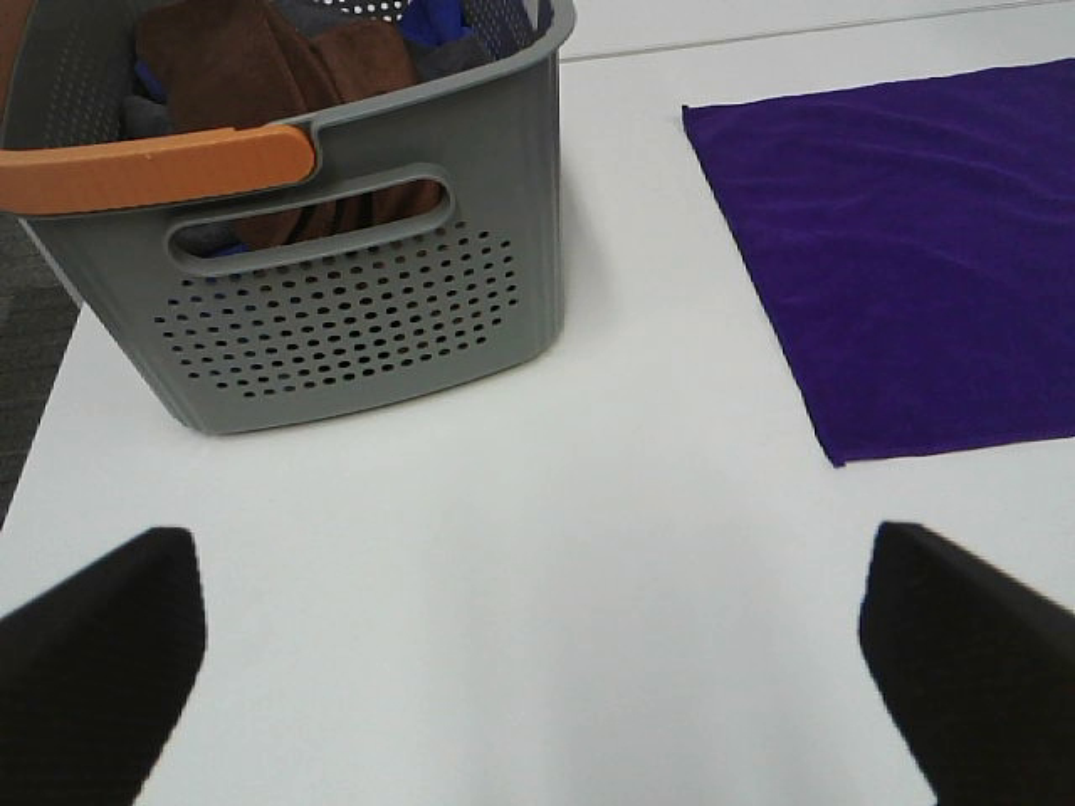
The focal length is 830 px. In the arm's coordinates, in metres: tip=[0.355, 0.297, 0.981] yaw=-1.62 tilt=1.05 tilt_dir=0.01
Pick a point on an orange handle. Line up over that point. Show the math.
Orange handle: at (153, 168)
Going straight down, the gripper lands: below the image
Error right in the image ≈ -0.146 m
Error up in the image ≈ 0.201 m
Image right, in the arm's axes = (cos(yaw), sin(yaw)) = (cos(-1.62), sin(-1.62)) = (-0.049, -0.999)
Image up, in the arm's axes = (-sin(yaw), cos(yaw)) = (0.999, -0.049)
Move = error right × image right + error up × image up = -0.146 × (-0.049, -0.999) + 0.201 × (0.999, -0.049) = (0.208, 0.136) m
Goal = tip + move = (0.355, 0.297) + (0.208, 0.136) = (0.563, 0.433) m
Distance to move = √(0.208² + 0.136²) = 0.249 m
Lined up before the move (within 0.02 m)? 0.249 ≥ 0.02, so no
